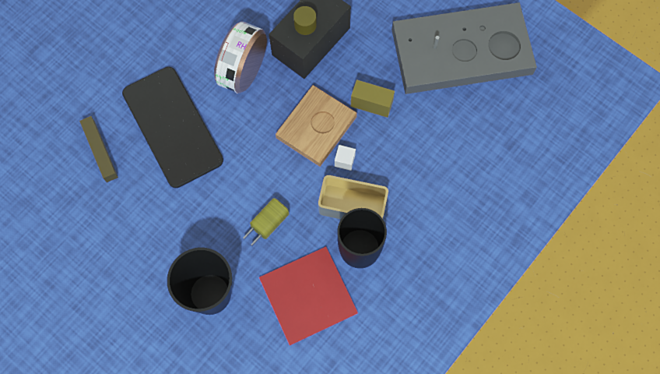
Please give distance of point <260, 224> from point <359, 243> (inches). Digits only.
5

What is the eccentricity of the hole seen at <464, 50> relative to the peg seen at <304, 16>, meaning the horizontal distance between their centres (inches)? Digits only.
8

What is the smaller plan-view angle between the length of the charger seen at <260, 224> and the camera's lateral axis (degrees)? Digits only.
49

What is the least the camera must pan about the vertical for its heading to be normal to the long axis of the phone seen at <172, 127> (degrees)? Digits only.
61

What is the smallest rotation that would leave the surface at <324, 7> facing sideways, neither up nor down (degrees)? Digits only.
90

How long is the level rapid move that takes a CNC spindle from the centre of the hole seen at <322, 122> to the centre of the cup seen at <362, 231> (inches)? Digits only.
7

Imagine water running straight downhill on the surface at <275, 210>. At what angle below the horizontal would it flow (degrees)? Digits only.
1

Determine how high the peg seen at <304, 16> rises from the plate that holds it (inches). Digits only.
1

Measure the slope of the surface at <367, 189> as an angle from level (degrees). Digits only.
89

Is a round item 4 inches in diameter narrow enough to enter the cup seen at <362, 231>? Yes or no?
no

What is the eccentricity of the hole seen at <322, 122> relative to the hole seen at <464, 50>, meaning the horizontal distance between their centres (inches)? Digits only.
8

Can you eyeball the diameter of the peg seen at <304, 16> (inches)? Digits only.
1

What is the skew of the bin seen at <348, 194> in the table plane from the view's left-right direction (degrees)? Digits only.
12

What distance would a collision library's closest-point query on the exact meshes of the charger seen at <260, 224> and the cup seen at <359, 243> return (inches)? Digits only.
3

